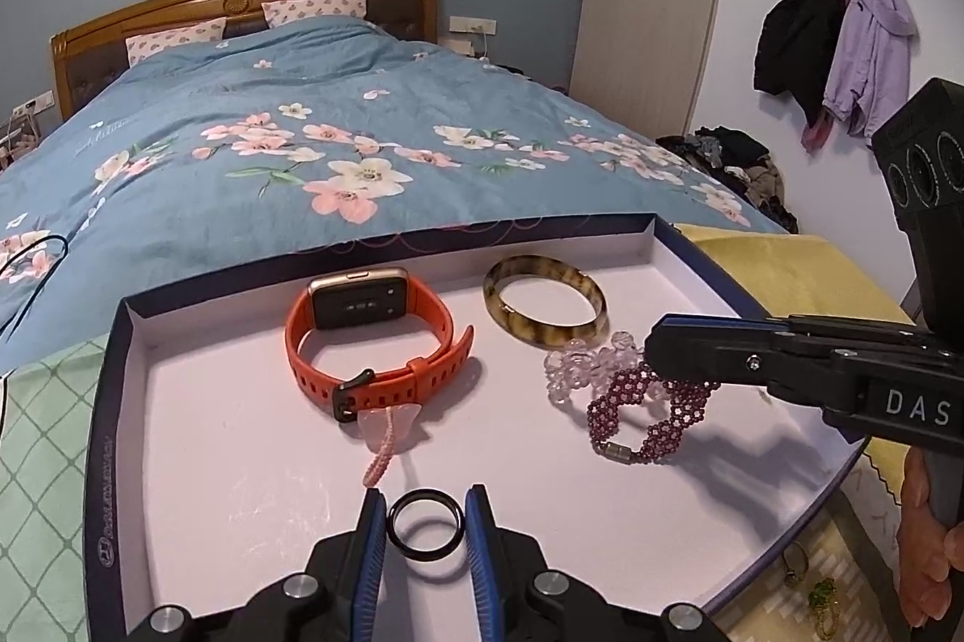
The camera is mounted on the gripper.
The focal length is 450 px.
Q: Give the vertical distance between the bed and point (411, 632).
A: 0.0 inches
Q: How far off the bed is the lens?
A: 5.2 inches
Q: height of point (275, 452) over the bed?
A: 0.0 inches
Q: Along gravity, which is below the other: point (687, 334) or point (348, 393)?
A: point (348, 393)
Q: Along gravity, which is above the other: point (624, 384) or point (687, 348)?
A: point (687, 348)
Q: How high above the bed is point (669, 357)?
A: 1.6 inches
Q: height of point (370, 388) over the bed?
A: 0.6 inches
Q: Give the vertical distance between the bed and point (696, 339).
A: 2.1 inches
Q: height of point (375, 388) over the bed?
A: 0.6 inches
